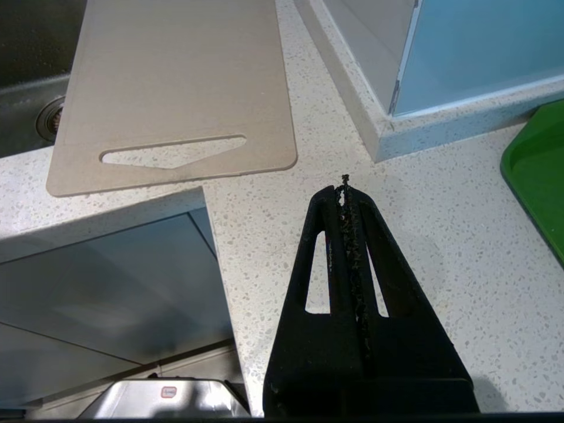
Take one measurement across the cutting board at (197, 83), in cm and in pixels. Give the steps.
Physical size ≈ 23.7 cm
Endpoints: (66, 99), (285, 73)
Size in the image = √((285 - 66)² + (99 - 73)²) = 221 px
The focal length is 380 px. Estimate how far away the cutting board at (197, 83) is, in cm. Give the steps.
Depth = focal length · physical size / size in the image = 380 · 23.7 / 221 = 40.8 cm
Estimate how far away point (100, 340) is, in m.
0.65
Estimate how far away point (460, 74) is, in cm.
32.0
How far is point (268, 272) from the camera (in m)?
0.31
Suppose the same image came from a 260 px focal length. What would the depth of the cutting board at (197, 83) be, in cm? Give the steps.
Depth = focal length · physical size / size in the image = 260 · 23.7 / 221 = 27.9 cm
